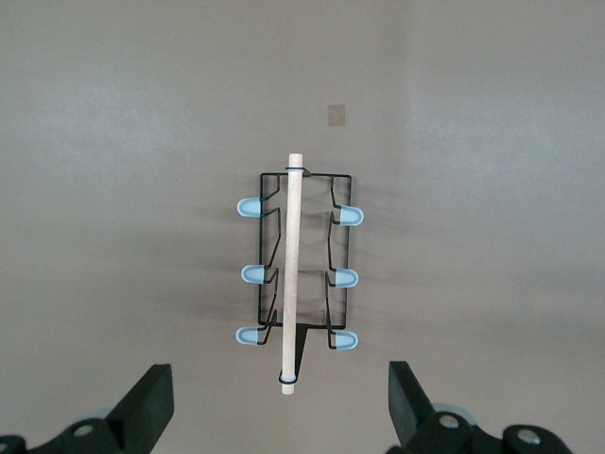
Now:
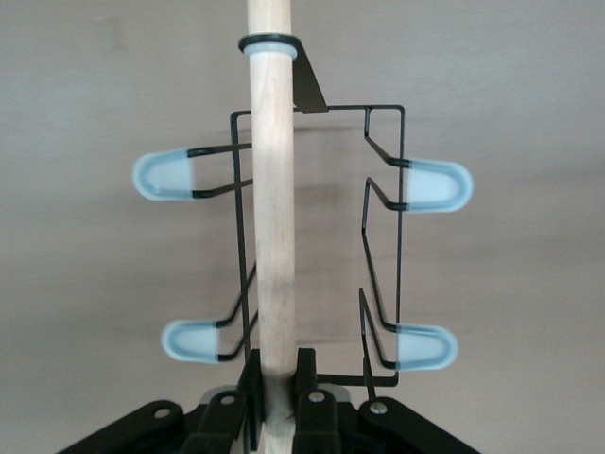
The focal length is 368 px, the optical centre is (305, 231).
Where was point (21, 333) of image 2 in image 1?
[204, 311]
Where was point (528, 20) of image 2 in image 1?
out of view
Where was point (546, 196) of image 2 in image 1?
out of view
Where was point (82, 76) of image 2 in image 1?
[311, 137]
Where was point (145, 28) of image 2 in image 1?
[362, 115]
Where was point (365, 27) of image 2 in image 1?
[511, 139]
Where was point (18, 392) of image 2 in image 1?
[185, 359]
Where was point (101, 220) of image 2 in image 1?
hidden
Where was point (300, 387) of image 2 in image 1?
on the gripper
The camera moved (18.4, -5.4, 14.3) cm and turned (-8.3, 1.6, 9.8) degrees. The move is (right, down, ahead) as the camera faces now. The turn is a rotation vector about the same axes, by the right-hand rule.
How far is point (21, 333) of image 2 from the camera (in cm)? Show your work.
In image 1: (204, 311)
Lens distortion: small
Corrected for the turn = (204, 311) rotated by (8.3, -1.6, -9.8) degrees = (206, 274)
Shift in x = 206 - 21 = 185 px
Pixels from centre = 206 - 305 = -99 px
Depth = (focal length * move right - pixels from centre * move ahead) / shift = (368 * 18.4 - (-99) * 14.3) / 185 = (6771.2 - (-1415.7)) / 185 = 8186.9 / 185 = 44.3 cm
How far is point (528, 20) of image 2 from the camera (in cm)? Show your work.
In image 1: out of view, so can't triangulate
Depth by eye: about 33.7 cm
